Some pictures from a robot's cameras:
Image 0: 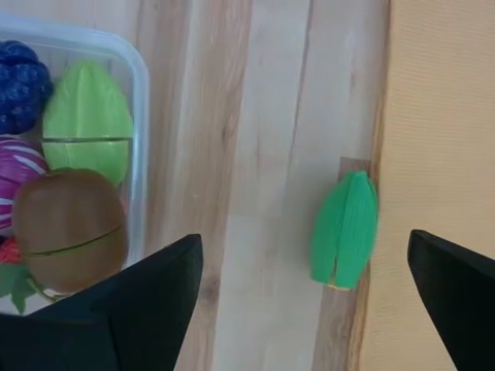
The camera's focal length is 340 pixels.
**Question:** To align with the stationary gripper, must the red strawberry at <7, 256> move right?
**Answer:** yes

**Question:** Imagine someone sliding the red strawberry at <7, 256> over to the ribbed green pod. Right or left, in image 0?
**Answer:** right

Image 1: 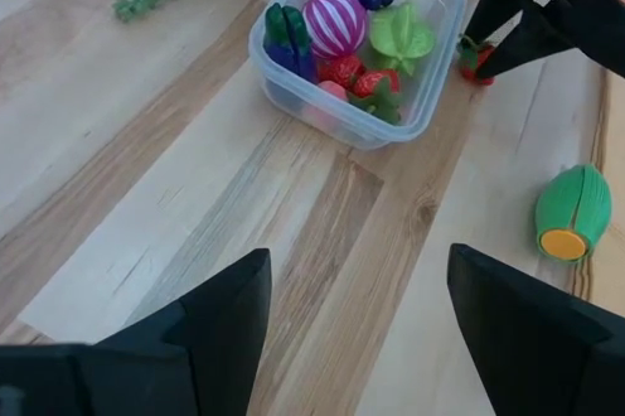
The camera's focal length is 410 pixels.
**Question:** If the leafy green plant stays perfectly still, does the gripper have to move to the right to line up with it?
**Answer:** yes

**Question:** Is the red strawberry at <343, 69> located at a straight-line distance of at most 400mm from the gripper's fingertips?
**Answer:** yes

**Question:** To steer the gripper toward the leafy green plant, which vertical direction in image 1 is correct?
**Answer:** up

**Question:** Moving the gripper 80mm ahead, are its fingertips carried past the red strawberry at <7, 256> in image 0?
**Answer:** yes

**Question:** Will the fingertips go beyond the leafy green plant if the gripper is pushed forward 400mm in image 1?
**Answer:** yes

